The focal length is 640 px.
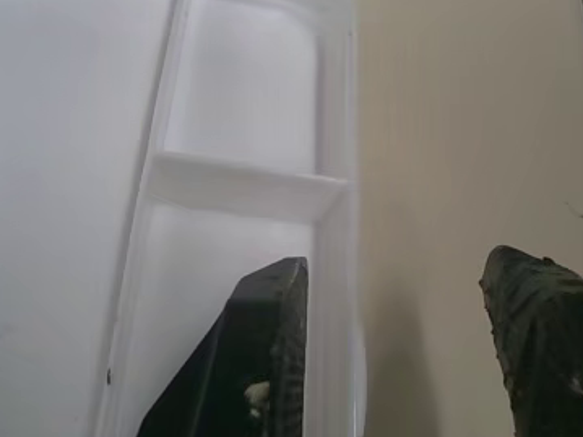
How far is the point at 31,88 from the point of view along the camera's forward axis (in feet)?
0.428

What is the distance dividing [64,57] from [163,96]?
0.071 feet

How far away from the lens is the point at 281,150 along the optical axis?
133 millimetres

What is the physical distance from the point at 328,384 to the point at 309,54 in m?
0.079

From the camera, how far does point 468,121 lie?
0.159 m

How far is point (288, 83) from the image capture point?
145 mm

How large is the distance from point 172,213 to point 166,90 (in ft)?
0.085

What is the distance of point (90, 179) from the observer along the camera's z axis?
125 mm

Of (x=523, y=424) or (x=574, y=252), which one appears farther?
(x=574, y=252)

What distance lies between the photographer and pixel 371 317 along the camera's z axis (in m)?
0.122

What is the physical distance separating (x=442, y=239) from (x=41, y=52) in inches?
3.62

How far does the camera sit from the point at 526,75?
17.3 centimetres

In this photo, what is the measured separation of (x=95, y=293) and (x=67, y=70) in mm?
47

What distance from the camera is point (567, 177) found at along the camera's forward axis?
0.158m

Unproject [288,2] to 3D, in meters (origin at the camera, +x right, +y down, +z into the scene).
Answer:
(-0.001, -0.052, 0.155)

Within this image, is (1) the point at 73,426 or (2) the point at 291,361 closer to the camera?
(2) the point at 291,361

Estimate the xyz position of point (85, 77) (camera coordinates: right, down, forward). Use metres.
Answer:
(-0.042, -0.029, 0.135)

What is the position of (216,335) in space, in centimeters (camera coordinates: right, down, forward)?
(-0.9, 1.4, 7.6)

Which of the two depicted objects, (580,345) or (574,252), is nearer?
(580,345)

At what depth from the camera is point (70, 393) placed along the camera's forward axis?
0.362ft

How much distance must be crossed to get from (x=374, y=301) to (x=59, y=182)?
6.3 centimetres
